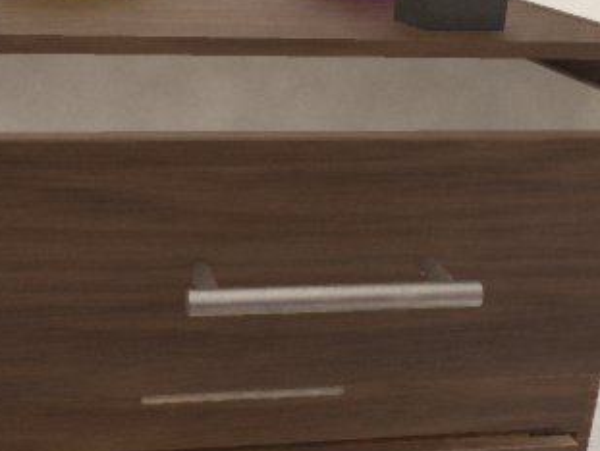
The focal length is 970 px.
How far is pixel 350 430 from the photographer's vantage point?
0.65 metres

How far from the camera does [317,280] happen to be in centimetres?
42.5

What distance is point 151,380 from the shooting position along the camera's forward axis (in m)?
0.42

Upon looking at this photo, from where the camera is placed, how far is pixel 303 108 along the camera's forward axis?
0.74 m

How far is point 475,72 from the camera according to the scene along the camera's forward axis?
0.76 meters

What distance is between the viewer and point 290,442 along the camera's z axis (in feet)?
2.09

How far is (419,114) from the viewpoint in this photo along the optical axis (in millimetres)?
764

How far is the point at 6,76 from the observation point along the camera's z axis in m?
0.67
